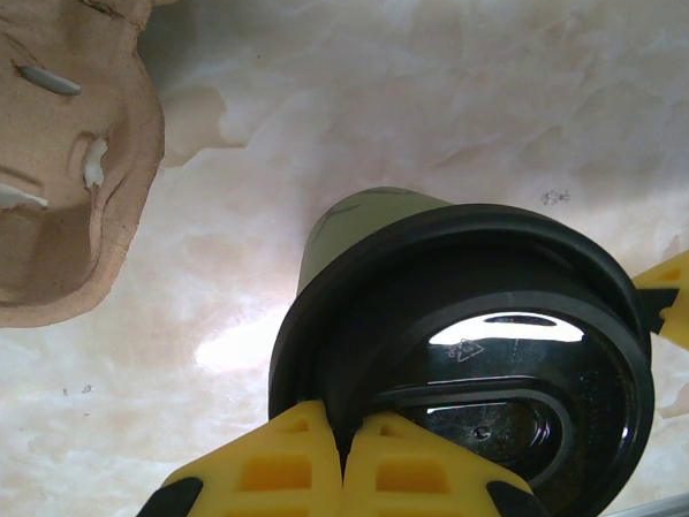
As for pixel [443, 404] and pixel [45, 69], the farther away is pixel [45, 69].
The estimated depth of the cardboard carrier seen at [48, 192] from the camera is 17.6 centimeters.
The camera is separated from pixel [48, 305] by 14.9 centimeters.
